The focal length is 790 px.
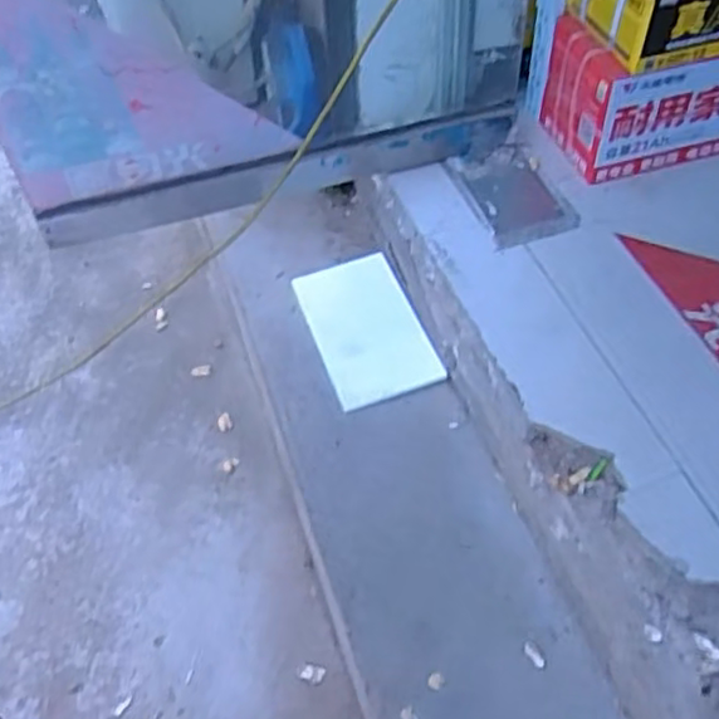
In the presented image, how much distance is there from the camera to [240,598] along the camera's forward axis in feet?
3.870

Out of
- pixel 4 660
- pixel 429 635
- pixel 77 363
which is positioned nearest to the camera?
pixel 429 635

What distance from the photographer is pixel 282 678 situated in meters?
1.115

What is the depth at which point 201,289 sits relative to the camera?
153.6cm

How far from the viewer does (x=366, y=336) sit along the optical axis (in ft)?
4.300

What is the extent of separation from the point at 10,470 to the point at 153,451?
0.235 m

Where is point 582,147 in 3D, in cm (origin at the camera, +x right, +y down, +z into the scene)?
(35.6, -33.9, 125.1)

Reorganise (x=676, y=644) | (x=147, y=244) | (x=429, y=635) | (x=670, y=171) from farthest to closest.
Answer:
(x=147, y=244), (x=670, y=171), (x=429, y=635), (x=676, y=644)

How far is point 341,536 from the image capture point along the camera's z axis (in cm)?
111.9

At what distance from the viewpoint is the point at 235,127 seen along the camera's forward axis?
3.821 feet

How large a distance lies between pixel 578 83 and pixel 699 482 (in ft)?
2.072

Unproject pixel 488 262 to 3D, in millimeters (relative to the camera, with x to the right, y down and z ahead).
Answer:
(193, -148, 1183)

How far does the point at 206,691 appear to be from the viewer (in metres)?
1.107

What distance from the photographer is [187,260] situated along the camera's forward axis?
1620 millimetres

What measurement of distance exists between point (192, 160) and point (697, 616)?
90.8 cm

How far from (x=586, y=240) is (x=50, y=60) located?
2.615 feet

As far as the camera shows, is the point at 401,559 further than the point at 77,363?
No

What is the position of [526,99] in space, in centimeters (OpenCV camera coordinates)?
(29.2, -45.7, 137.3)

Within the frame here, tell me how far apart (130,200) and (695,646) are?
38.04 inches

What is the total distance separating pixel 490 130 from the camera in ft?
4.251

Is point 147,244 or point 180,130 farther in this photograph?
point 147,244

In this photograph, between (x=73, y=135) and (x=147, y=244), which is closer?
(x=73, y=135)

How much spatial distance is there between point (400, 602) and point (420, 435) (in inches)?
9.95
